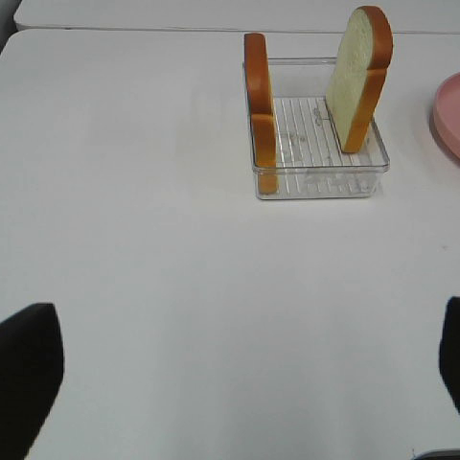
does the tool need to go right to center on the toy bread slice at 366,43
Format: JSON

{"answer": true}

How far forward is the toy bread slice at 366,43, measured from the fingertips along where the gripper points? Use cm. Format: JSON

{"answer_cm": 37.9}

